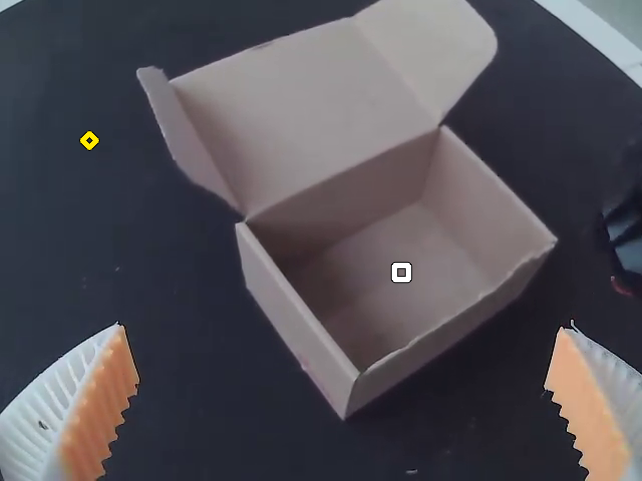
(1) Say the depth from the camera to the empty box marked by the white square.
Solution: 43.5 cm.
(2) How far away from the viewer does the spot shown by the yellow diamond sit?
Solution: Somewhere near 49.6 cm.
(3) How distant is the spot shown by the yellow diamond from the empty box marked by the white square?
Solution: It comes to 33.6 cm.
